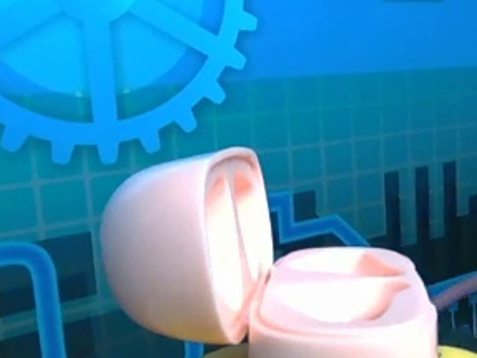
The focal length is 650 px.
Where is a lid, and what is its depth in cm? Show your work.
Pixel: (188, 250)
Edges: (176, 162), (199, 342)
Size in pixels = sqrt((199 - 176)^2 + (342 - 162)^2) = 181 px
Real size: about 2.2 cm
Depth = focal length * real size / size in pixels = 650 * 2.2 / 181 = 7.9 cm
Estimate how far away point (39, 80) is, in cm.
48.4
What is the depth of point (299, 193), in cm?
62.8
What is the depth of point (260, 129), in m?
0.60
